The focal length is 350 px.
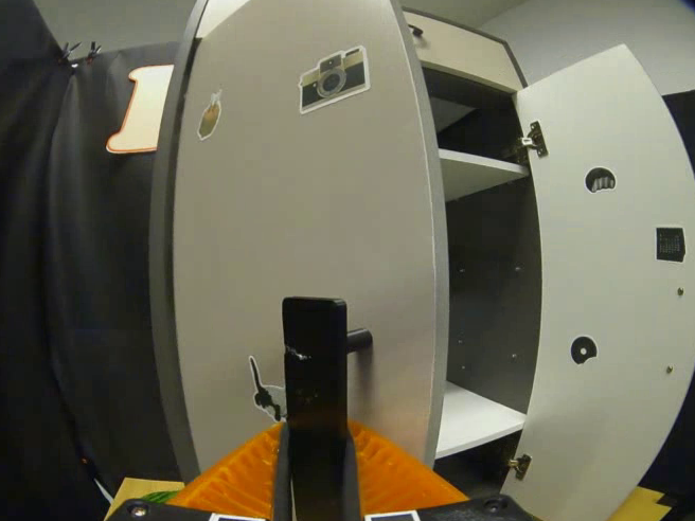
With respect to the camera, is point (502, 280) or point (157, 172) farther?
point (502, 280)

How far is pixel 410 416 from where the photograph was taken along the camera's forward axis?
0.133 metres

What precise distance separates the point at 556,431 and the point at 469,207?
0.464m

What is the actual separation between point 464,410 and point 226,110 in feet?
1.955

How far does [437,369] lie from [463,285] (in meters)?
0.541

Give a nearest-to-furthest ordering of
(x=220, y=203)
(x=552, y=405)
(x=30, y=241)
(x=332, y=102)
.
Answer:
1. (x=332, y=102)
2. (x=220, y=203)
3. (x=552, y=405)
4. (x=30, y=241)

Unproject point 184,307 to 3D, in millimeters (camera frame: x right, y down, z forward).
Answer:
(-132, 43, 251)

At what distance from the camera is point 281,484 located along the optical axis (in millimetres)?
85

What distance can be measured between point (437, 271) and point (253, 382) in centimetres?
13.7

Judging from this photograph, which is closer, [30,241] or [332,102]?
[332,102]

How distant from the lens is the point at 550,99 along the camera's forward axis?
1.216ft

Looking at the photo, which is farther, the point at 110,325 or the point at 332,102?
the point at 110,325

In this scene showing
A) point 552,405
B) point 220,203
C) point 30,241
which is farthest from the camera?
point 30,241

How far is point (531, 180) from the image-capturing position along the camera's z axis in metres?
0.449

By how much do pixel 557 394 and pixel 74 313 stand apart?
2.982ft

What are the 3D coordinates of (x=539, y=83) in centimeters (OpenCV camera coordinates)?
(29.7, -30.3, 38.2)

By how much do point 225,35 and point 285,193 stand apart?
24.2 centimetres

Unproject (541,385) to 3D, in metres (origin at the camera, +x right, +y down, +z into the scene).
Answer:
(0.297, 0.205, 0.415)

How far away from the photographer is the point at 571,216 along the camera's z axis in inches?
14.67

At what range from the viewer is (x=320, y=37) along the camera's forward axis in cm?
17.8

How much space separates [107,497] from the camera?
51.7cm

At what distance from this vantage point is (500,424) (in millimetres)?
437

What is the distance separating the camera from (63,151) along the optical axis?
1.796 ft
